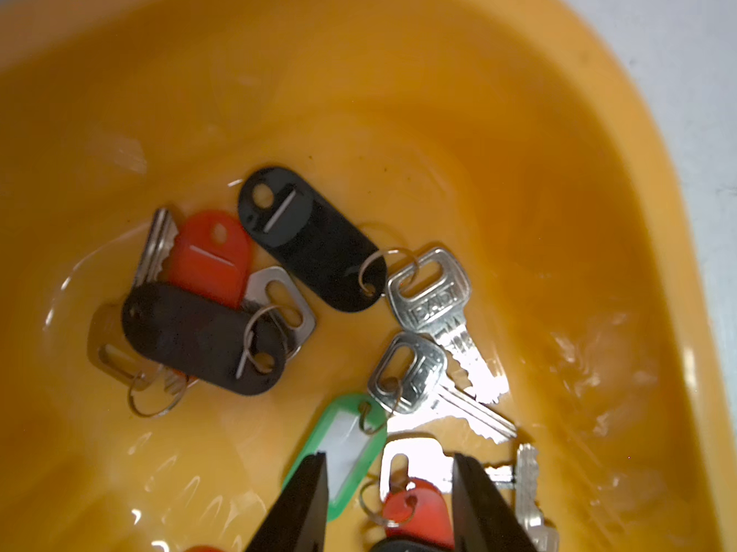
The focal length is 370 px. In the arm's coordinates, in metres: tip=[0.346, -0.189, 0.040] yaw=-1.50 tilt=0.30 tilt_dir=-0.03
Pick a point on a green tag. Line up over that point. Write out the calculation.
Green tag: pixel (347, 453)
Going straight down, the gripper lands at: (383, 423)
Gap right in the image ≈ -0.012 m
Gap up in the image ≈ -0.009 m
Image right, in the arm's axes = (cos(yaw), sin(yaw)) = (cos(-1.50), sin(-1.50)) = (0.071, -0.997)
Image up, in the arm's axes = (-sin(yaw), cos(yaw)) = (0.997, 0.071)
Move = gap right · image right + gap up · image up = -0.012 · (0.071, -0.997) + (-0.009) · (0.997, 0.071) = (-0.010, 0.011) m
Target = tip + move = (0.346, -0.189) + (-0.010, 0.011) = (0.336, -0.178) m
Length of the move = √((-0.010)² + 0.011²) = 0.015 m
Lined up before moving (within 0.02 m)? 0.015 < 0.02, so yes
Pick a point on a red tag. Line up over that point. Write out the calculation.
Red tag: pixel (420, 511)
Going straight down, the gripper lands at: (383, 423)
Gap right in the image ≈ 0.012 m
Gap up in the image ≈ -0.031 m
Image right, in the arm's axes = (cos(yaw), sin(yaw)) = (cos(-1.50), sin(-1.50)) = (0.071, -0.997)
Image up, in the arm's axes = (-sin(yaw), cos(yaw)) = (0.997, 0.071)
Move = gap right · image right + gap up · image up = 0.012 · (0.071, -0.997) + (-0.031) · (0.997, 0.071) = (-0.030, -0.014) m
Target = tip + move = (0.346, -0.189) + (-0.030, -0.014) = (0.316, -0.203) m
Length of the move = √((-0.030)² + (-0.014)²) = 0.033 m
Lined up before moving (within 0.02 m)? 0.033 ≥ 0.02, so no
